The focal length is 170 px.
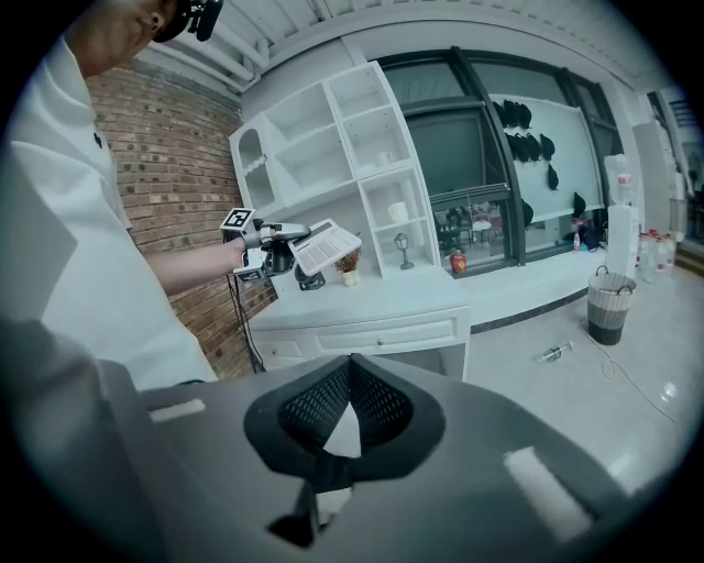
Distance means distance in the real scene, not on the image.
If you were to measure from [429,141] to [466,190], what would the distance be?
0.56 metres

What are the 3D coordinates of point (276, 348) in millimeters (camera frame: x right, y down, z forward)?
(-358, 332, 697)

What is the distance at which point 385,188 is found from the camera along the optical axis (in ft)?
3.27

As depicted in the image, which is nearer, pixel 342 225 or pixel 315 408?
pixel 315 408

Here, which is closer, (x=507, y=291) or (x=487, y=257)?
(x=507, y=291)

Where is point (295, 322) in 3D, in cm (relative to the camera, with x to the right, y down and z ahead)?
(-24.3, 19.3, 65.7)

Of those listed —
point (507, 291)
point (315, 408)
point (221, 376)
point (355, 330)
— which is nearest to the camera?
point (315, 408)

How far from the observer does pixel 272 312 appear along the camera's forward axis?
0.83 meters

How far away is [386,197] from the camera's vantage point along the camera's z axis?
1.01 m

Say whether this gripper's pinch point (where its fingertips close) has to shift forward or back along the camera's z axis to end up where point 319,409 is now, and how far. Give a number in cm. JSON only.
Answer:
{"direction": "back", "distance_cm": 3.2}

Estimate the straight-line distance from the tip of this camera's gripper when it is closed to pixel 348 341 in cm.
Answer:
51.8

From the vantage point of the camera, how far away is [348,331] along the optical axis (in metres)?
0.57

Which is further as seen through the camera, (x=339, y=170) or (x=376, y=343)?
(x=339, y=170)

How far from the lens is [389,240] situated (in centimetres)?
101.8

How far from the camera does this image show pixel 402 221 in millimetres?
771

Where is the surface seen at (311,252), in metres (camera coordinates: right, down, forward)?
(-0.082, -0.047, 0.317)

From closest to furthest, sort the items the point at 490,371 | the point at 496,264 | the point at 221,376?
the point at 221,376 → the point at 490,371 → the point at 496,264

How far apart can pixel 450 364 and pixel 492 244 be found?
51.54 inches

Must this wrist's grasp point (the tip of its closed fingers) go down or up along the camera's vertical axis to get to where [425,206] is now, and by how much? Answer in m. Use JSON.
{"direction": "up", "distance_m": 0.380}

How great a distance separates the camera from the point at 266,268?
1.095 feet

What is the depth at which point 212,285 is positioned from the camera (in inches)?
29.01

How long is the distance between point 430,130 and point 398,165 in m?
1.05

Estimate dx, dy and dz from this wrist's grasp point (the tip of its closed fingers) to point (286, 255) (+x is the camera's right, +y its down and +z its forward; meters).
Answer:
(-0.145, -0.100, 0.253)

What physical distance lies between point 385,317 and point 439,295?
0.20m

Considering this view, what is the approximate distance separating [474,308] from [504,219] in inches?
37.24

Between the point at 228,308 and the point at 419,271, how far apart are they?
105.9 centimetres

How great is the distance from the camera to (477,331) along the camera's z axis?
1.17m
